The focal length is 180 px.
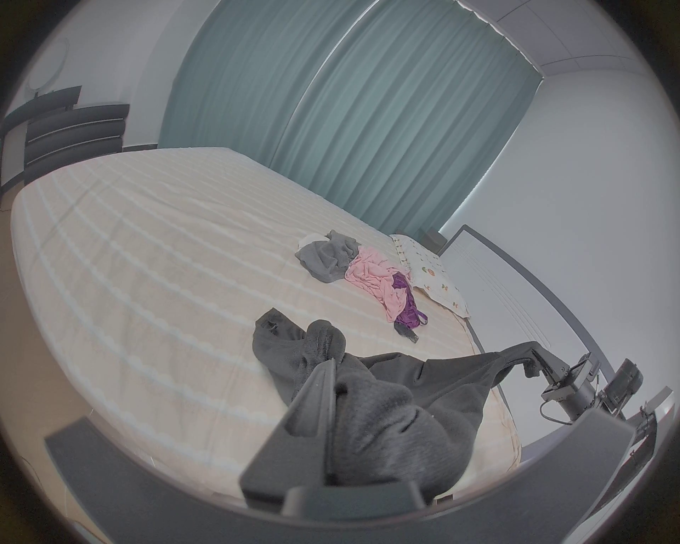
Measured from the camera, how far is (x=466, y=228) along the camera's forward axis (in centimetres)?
123.7

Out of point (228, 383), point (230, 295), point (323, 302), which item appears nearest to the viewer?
point (228, 383)

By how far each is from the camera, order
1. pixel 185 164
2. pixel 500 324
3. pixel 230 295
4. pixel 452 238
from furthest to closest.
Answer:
pixel 452 238
pixel 500 324
pixel 185 164
pixel 230 295

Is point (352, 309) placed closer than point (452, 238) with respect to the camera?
Yes

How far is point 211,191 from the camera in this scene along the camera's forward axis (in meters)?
0.565

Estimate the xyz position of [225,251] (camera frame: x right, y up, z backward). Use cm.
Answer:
(-28.0, 5.1, -40.5)

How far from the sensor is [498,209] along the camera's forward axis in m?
1.019

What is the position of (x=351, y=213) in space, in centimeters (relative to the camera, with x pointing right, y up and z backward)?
(10.6, 54.2, -164.5)

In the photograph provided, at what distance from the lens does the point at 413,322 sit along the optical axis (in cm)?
58.4

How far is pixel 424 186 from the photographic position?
145.7cm

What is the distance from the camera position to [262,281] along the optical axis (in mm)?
409

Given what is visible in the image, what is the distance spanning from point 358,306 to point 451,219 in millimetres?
1535

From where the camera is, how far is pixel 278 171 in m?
1.480

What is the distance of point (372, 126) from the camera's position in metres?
1.230

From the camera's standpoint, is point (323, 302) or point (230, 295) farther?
point (323, 302)

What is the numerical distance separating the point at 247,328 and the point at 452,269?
52.59 inches

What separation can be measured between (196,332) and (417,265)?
0.952 metres

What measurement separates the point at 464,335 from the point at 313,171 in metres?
1.617

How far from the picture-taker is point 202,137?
4.430 ft

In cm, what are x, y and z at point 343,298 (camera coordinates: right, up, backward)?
(1.1, -7.5, -52.2)

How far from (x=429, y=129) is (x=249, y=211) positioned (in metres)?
1.552

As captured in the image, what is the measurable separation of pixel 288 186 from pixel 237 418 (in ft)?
3.832

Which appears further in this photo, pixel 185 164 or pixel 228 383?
pixel 185 164
